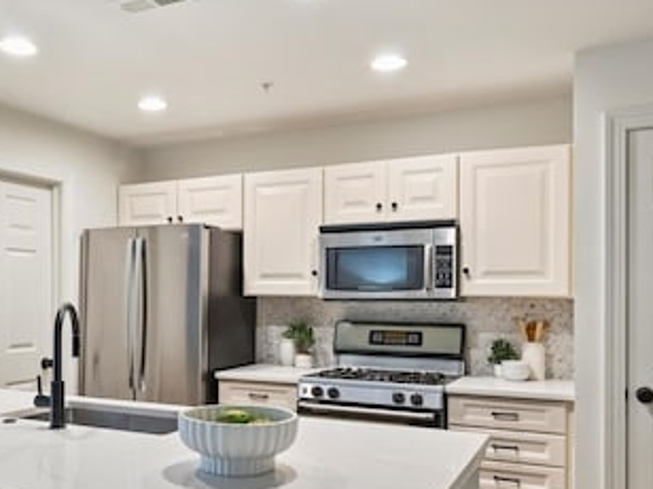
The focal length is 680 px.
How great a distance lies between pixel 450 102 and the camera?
13.1 feet

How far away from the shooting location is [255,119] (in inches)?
168

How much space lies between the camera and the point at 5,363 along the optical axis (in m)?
3.66

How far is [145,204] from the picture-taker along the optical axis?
14.6 feet

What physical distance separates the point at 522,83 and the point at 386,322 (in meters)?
1.47

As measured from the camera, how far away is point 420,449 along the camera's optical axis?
1.89 meters

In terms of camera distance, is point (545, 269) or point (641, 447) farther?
point (545, 269)

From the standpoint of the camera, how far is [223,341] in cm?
394

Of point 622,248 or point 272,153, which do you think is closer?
point 622,248

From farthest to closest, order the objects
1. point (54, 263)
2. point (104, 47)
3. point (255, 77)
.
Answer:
point (54, 263), point (255, 77), point (104, 47)

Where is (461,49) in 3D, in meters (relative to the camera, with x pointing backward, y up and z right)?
(-3.16, 0.83, 0.56)

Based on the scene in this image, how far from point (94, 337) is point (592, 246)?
2.73 meters

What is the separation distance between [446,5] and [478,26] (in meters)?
0.28

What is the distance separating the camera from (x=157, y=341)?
12.5 ft

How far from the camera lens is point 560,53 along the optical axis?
3.24 meters

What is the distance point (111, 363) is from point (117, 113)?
4.90 ft

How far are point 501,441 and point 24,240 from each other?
2861 mm

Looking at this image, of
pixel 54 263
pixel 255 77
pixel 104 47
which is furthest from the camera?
pixel 54 263

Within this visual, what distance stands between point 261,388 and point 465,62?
6.39 feet

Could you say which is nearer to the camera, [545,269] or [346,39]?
[346,39]

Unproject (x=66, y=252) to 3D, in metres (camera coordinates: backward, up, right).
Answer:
(-4.12, -0.05, -1.65)

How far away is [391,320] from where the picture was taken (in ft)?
13.5

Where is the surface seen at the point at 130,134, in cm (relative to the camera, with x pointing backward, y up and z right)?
(-450, 74, -133)
